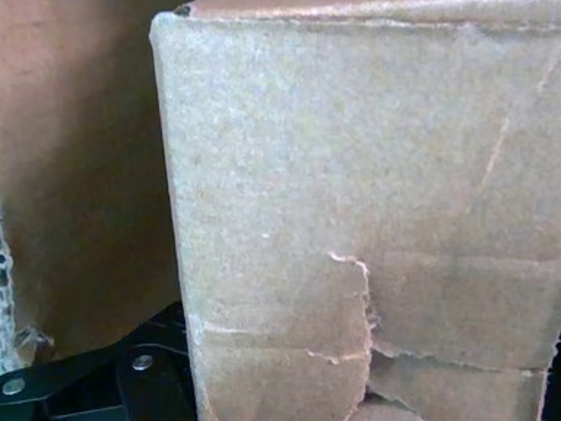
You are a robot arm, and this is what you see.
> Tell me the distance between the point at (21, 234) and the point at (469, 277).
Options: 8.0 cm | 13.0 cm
8.0 cm
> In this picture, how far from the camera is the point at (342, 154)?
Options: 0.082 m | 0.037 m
0.082 m
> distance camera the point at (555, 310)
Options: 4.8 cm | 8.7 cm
8.7 cm
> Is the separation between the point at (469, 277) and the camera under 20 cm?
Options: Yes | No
Yes
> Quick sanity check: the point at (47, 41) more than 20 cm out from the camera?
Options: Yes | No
No
